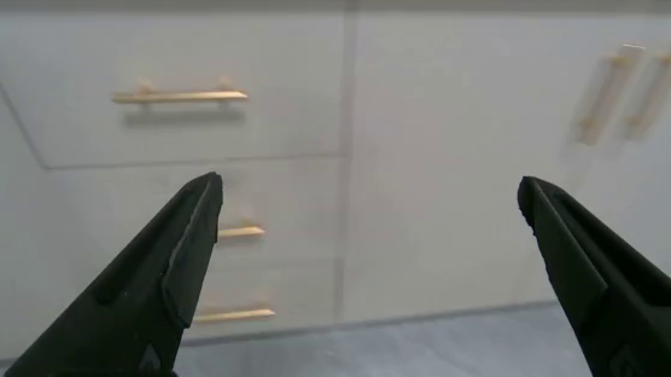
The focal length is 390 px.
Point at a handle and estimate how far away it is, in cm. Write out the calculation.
Location: (624, 62)
Endpoints: (581, 141), (631, 45)
Size in pixels = sqrt((631 - 581)^2 + (141 - 45)^2) = 108 px
Physical size ≈ 15.6 cm
Distance = focal length * physical size / size in pixels = 390 * 15.6 / 108 = 56.3 cm
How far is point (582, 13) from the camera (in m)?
0.488
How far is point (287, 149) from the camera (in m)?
0.552
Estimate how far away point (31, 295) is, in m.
0.674
